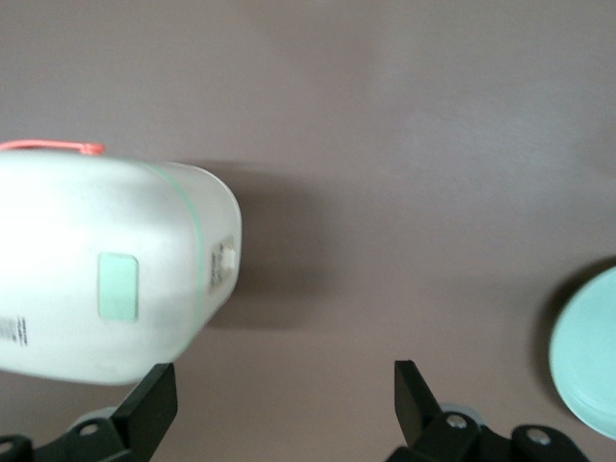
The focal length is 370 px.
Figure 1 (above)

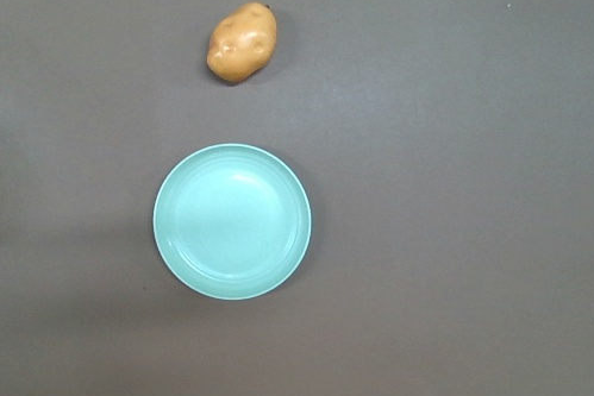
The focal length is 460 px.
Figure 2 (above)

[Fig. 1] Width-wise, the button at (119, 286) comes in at 2.6 cm.
